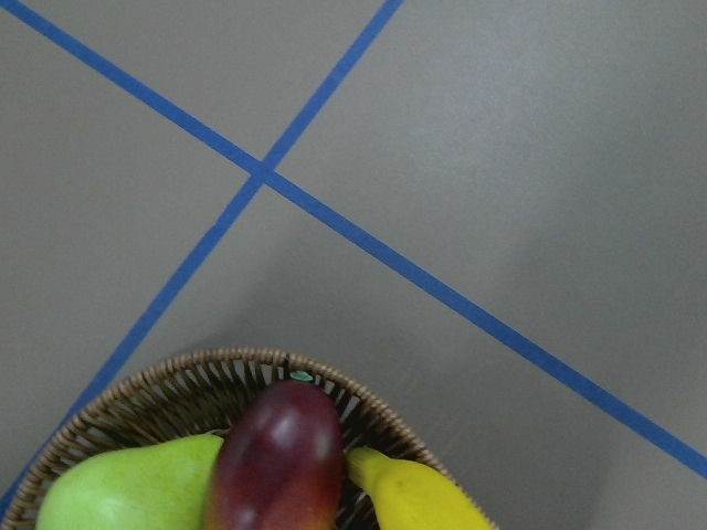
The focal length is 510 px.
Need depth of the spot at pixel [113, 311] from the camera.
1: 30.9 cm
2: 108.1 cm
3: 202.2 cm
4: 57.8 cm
1
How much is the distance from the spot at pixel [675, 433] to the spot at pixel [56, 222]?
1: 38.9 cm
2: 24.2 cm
1
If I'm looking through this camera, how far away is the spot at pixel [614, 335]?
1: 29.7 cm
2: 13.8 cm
1
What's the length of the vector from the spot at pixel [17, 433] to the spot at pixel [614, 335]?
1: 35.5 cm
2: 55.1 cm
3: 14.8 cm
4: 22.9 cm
1
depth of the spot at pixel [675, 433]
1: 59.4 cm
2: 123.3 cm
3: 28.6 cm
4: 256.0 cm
3
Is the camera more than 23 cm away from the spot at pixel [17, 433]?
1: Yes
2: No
1
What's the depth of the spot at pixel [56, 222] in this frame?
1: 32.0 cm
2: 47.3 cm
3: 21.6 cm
1
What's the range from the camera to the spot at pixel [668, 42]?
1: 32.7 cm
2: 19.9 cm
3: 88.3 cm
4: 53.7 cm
1
